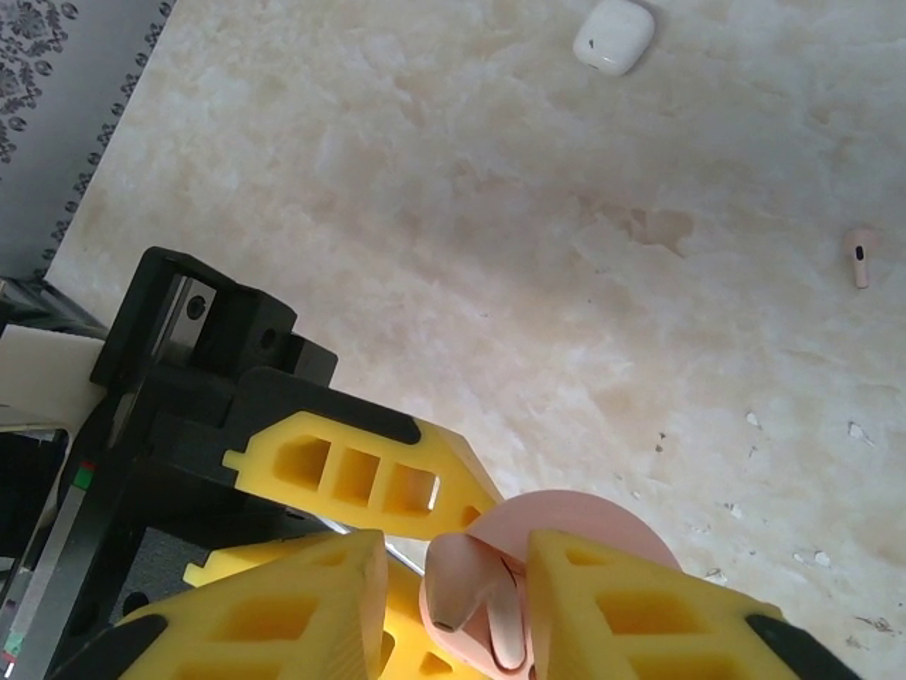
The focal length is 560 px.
**Determine if the loose earbud @ (859, 255) is positioned left of the end effector.**
Nope.

**Determine if the white closed case @ (616, 34) is positioned left of the end effector.**
Nope.

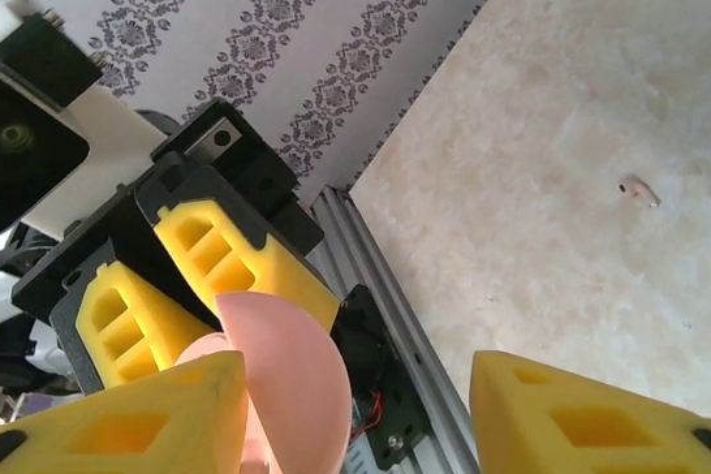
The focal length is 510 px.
**Determine if the earbud @ (641, 190) is positioned left of the end effector.**
Nope.

